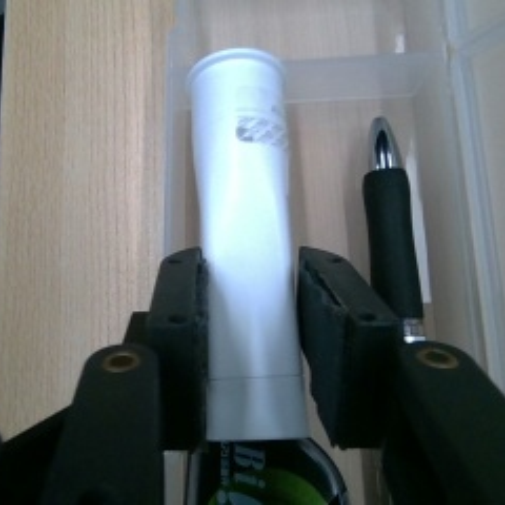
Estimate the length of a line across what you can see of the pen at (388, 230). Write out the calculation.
True span ≈ 1.0 cm
Edges: (369, 233), (411, 228)
Span in pixels = √((411 - 369)² + (233 - 228)²) = 42 px
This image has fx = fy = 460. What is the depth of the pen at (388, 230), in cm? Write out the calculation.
Depth = focal length × true span / span in pixels = 460 × 1.0 / 42 = 11.0 cm
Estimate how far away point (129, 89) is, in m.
0.139
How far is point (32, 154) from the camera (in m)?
0.139
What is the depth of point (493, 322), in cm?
11.5
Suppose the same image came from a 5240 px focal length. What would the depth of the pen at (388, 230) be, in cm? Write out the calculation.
Depth = focal length × true span / span in pixels = 5240 × 1.0 / 42 = 124.8 cm
